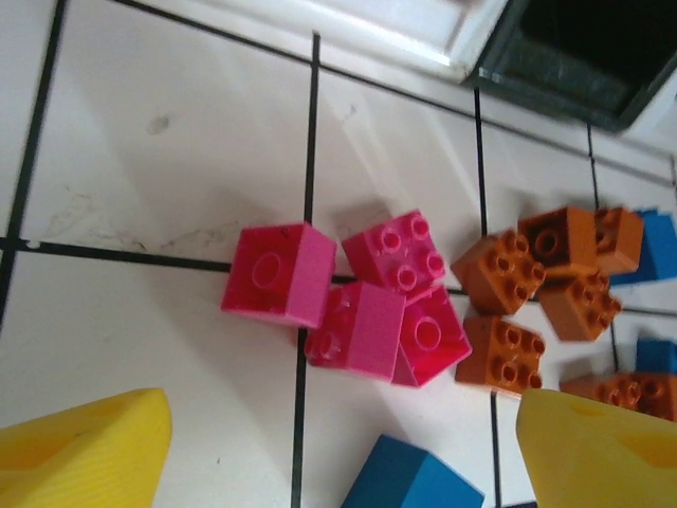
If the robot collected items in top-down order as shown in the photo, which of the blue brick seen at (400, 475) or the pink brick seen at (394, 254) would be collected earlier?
The pink brick.
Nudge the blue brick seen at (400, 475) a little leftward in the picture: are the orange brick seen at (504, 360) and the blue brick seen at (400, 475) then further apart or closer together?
Further apart.
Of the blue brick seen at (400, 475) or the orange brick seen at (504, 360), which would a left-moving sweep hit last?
The blue brick.
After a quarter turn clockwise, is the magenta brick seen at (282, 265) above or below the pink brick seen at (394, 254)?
Above.
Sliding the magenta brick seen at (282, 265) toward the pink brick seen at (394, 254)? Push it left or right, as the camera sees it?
Right.
